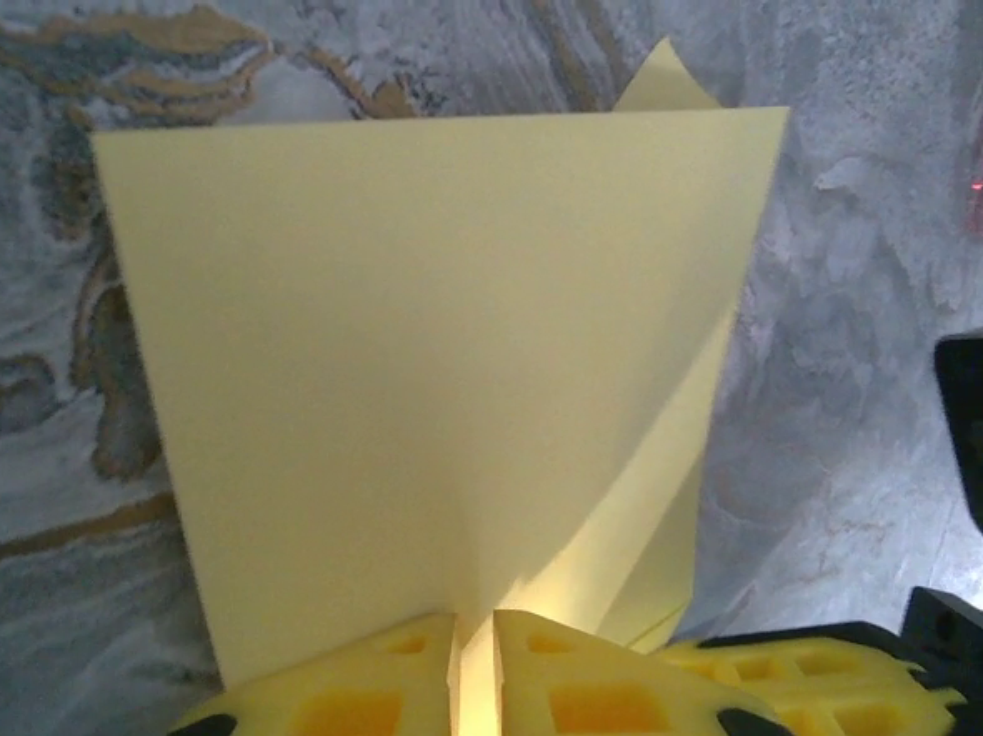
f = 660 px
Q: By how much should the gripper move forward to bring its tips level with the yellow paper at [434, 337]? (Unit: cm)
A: 0.7
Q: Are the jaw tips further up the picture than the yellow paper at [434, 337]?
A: no
